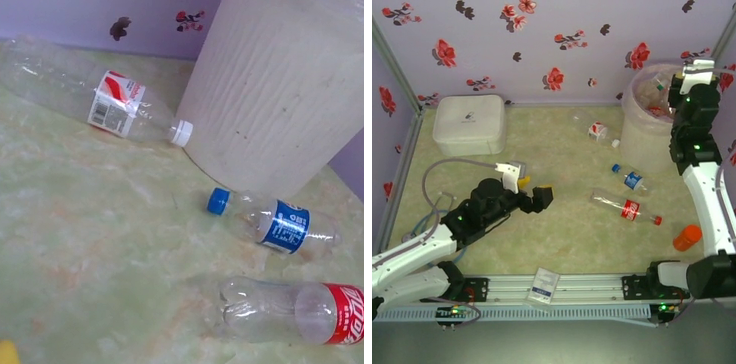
Prompt: What is the current distance between the fingertips and the blue-capped bottle at pixel [276, 224], in cm? A rough figure will do.
Response: 35

Prompt: how far till the fingertips are even with the red-capped bottle at pixel [309, 314]
Measure in cm. A rough figure will do.
Response: 20

Prompt: The gripper must shift which way to line up with the white-capped bottle at pixel [104, 92], left or right?
Response: left

